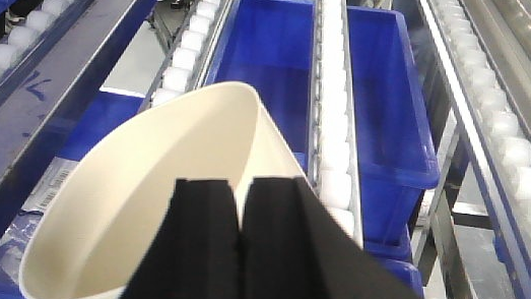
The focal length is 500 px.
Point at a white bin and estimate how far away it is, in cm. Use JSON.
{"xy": [158, 185], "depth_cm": 32.3}
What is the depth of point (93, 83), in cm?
46.1
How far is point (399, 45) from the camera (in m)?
0.995
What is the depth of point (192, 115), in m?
0.316
